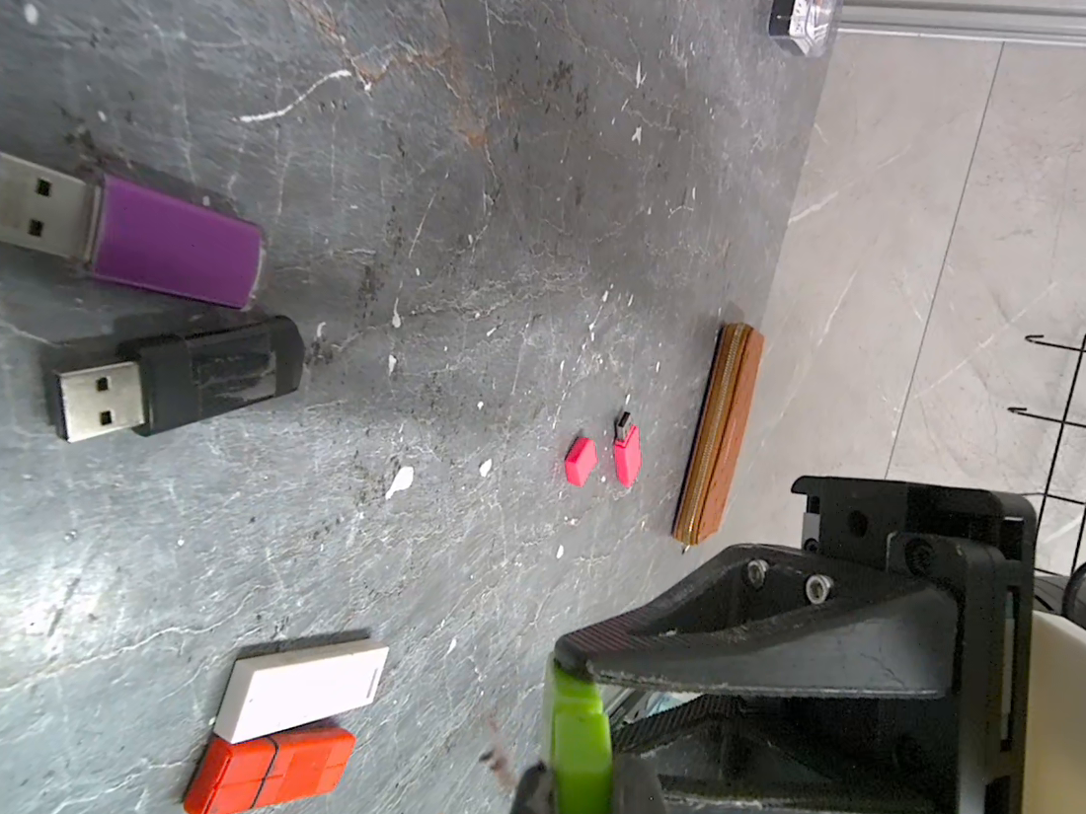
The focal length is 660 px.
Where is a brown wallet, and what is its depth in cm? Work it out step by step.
Position in the image: (720, 435)
Opposite edges: (693, 546), (746, 324)
Size in the image = √((746 − 693)² + (546 − 324)²) = 228 px
Real size ≈ 19.3 cm
Distance from the camera = focal length × real size / size in the image = 660 × 19.3 / 228 = 55.9 cm
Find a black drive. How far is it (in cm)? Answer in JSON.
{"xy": [187, 381], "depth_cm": 12.9}
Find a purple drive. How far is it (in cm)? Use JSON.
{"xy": [177, 238], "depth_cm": 12.1}
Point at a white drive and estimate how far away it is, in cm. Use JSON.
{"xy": [305, 692], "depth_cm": 18.5}
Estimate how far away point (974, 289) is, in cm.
77.0
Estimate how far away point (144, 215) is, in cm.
11.4
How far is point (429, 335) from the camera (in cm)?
20.9
